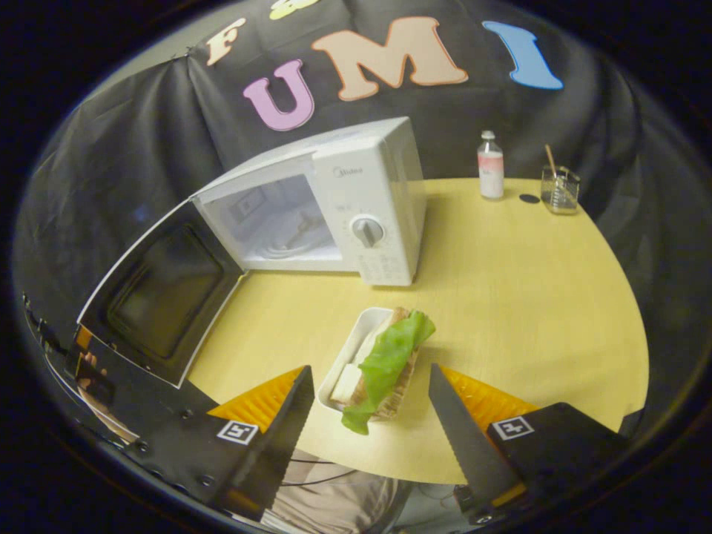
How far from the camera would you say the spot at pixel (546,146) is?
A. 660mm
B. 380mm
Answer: B.
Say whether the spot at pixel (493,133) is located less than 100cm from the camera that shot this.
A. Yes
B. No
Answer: A.
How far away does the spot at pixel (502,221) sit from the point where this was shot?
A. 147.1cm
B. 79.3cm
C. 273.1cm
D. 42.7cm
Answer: D.
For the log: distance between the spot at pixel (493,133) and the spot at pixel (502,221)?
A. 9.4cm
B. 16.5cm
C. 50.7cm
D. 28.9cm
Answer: D.
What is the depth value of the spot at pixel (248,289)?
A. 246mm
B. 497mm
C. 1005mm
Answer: B.
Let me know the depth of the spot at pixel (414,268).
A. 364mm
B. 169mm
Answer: A.
